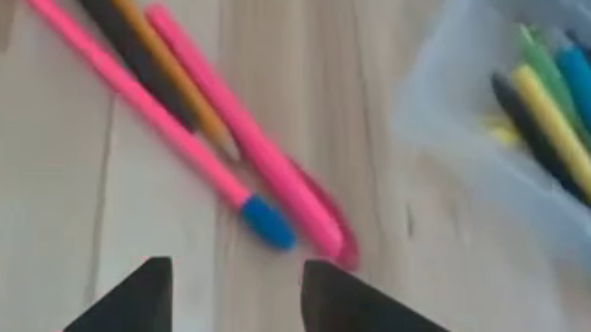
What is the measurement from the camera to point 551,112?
0.32 m

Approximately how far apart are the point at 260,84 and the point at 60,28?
0.296 ft

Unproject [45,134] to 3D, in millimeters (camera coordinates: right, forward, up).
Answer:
(-92, 211, 12)

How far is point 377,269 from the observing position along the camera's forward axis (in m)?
0.26

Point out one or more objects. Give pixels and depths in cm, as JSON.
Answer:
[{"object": "dark pen", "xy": [143, 75], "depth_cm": 23.7}]

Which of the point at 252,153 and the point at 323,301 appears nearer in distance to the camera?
the point at 323,301

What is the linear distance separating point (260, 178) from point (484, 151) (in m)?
0.10

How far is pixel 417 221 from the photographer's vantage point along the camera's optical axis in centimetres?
28.4

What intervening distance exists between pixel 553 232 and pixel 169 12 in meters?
0.20

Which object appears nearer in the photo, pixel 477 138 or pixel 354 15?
pixel 477 138

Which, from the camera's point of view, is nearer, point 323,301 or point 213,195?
point 323,301

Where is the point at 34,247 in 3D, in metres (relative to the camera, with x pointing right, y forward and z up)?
(-0.089, 0.193, -0.028)

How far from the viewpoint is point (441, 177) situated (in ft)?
0.99

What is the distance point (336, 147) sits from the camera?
278 mm

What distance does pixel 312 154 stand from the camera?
269 mm

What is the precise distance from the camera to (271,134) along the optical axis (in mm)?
263

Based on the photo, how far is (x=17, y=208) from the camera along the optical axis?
19.5 cm

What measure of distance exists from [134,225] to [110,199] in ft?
0.04
